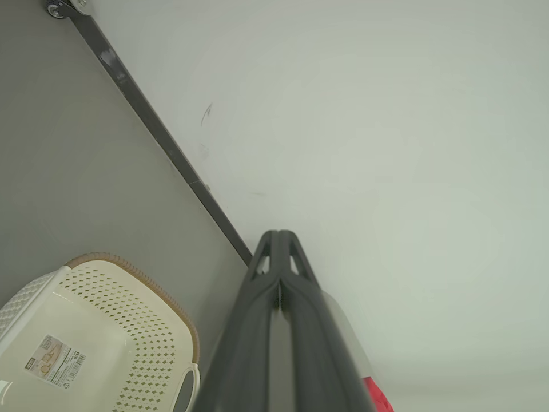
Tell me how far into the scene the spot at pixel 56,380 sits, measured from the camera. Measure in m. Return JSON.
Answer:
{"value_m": 0.438}
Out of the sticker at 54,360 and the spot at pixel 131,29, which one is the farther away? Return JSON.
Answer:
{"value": "spot at pixel 131,29"}
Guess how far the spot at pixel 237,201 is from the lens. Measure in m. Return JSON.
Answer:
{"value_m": 0.901}
